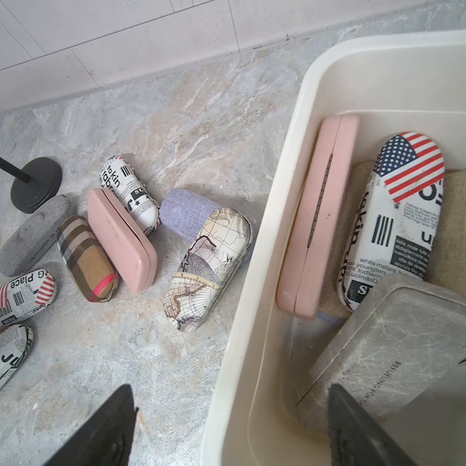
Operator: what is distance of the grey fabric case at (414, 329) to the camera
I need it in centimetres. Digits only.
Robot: 17.6
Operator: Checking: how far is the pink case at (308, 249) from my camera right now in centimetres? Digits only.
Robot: 19.4
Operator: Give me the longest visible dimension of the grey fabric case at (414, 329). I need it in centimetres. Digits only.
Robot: 16.2
